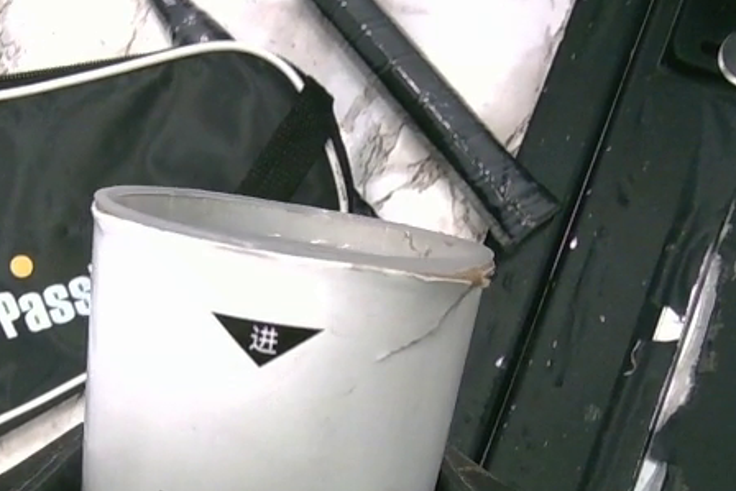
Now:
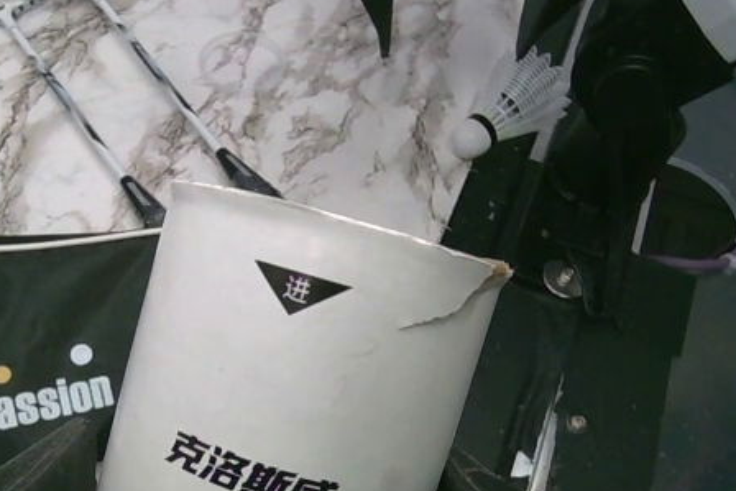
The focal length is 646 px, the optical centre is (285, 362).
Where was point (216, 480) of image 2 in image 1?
moved
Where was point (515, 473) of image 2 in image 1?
[658, 336]
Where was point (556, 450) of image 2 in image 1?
[716, 306]
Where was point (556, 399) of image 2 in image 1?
[721, 236]
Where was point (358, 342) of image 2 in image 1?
moved
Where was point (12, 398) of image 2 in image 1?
[39, 293]
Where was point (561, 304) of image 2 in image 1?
out of view
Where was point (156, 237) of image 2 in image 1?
[188, 59]
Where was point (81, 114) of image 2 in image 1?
out of view
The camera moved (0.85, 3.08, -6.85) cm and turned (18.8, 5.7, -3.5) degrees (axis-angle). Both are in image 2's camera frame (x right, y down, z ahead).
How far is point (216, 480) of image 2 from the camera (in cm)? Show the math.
Match in image 1: it moved, so can't triangulate
Depth by eye ≈ 9.2 cm
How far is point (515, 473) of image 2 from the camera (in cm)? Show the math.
Match in image 1: (658, 336)
Lens distortion: small
With the camera's turn undone = (658, 336) rotated by (-18.8, -5.7, 3.5) degrees = (586, 570)
Disparity in y = 570 - 473 = 97 px
Pixels from centre = 570 - 362 = 208 px
Depth = (focal length × move down - pixels from centre × move ahead) / disparity = (646 × 3.08 - 208 × (-6.85)) / 97 = (1989.68 - (-1424.8)) / 97 = 3414.48 / 97 = 35.2 cm
